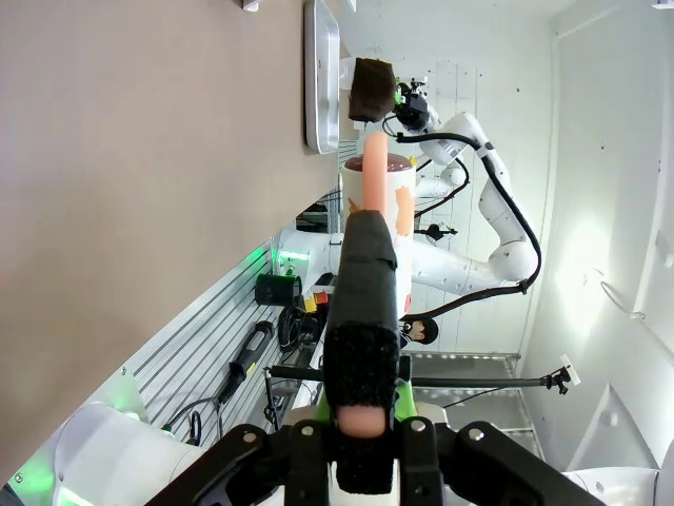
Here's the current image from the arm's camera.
Query: Depth check: is point x=74, y=234 in front of point x=309, y=222 from the camera's point of view? Return JSON.
Result: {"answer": true}
Query: Depth comparison between point x=477, y=51 and point x=204, y=390: which is farther? Return JSON.
Result: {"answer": "point x=477, y=51"}
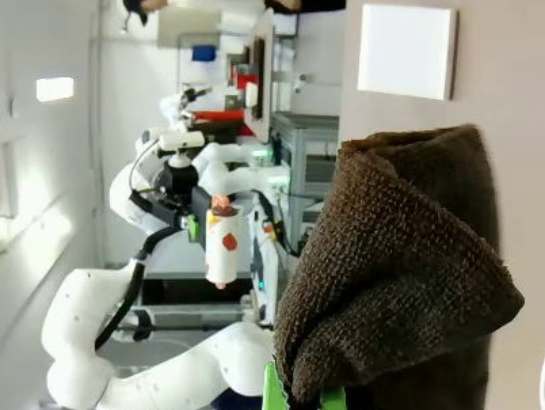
Query: Depth check: is point x=64, y=33 in front of point x=404, y=270 from the camera's point of view? Return JSON.
Result: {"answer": false}
Query: Depth comparison between point x=106, y=88 and point x=469, y=158: which is farther? Return JSON.
Result: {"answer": "point x=106, y=88"}
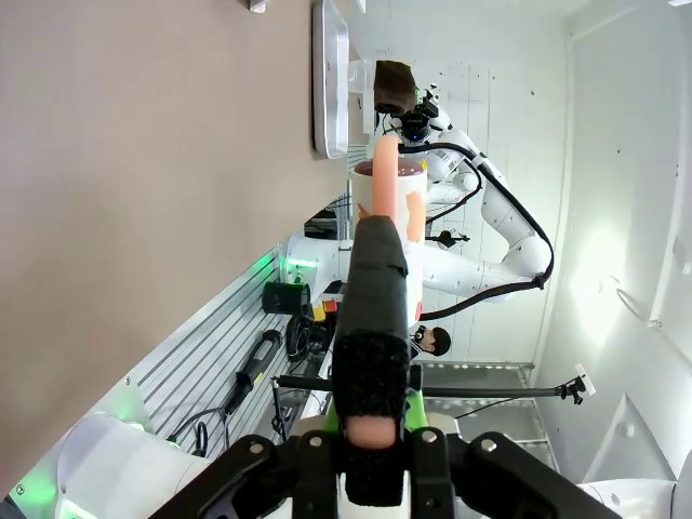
Query: Depth check: is point x=229, y=440 in front of point x=466, y=418 from the camera's point of view? Return JSON.
Result: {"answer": true}
Query: Depth comparison between point x=38, y=438 and point x=491, y=18: which is farther? Return JSON.
Result: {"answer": "point x=491, y=18"}
